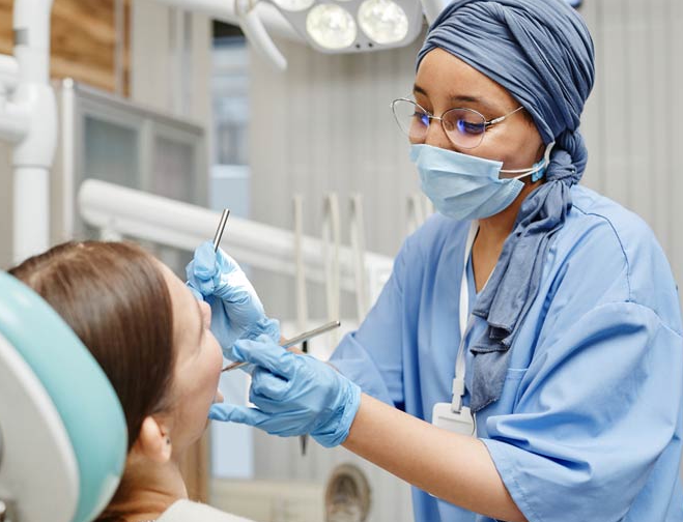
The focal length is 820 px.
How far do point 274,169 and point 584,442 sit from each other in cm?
236

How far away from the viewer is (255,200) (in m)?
3.26

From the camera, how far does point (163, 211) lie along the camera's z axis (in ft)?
6.25

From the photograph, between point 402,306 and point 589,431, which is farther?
point 402,306

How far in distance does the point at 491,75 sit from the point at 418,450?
1.75ft

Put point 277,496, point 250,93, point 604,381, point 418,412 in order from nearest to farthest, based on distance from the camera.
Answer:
point 604,381 → point 418,412 → point 277,496 → point 250,93

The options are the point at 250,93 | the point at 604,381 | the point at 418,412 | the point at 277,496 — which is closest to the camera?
the point at 604,381

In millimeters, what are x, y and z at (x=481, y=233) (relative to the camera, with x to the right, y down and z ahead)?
(232, -46, 1359)

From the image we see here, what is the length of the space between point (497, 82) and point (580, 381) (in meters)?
0.44

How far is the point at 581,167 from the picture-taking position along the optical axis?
1300mm

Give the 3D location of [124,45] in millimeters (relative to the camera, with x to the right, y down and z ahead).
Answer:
(-897, -895, 3357)

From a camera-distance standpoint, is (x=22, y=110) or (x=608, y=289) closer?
(x=608, y=289)

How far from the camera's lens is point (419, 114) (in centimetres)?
128

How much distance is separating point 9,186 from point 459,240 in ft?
5.20

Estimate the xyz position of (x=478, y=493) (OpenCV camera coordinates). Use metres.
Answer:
(0.17, 0.29, 1.03)

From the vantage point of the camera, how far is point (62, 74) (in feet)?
9.53

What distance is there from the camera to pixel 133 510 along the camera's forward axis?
0.90 meters

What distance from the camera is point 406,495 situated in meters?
2.96

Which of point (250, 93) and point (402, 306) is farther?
point (250, 93)

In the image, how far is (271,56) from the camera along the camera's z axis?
167 centimetres

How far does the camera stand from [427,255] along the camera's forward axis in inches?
56.2

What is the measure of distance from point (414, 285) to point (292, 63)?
200cm

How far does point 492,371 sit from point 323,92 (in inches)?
86.8
